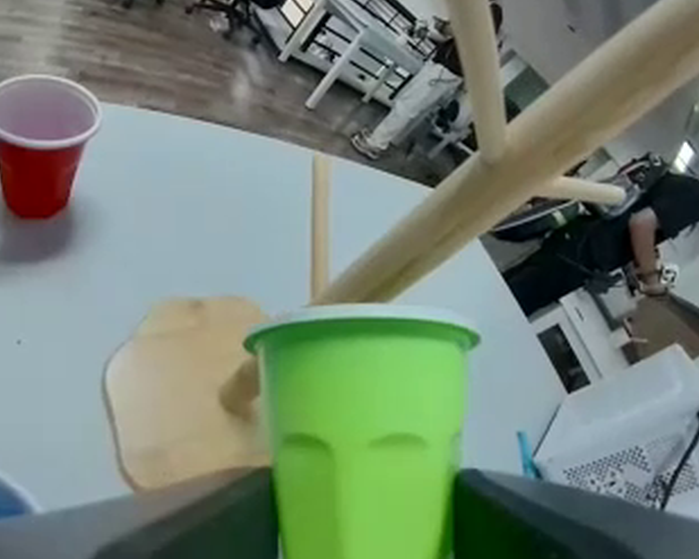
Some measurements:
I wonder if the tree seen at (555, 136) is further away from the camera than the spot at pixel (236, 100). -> nope
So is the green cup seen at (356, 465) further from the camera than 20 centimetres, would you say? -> nope
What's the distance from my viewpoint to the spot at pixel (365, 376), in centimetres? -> around 9.0 centimetres
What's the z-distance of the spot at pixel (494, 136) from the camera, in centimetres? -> around 8.2 centimetres
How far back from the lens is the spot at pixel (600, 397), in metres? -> around 0.462 metres
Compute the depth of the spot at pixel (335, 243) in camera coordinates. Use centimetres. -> around 40.3 centimetres
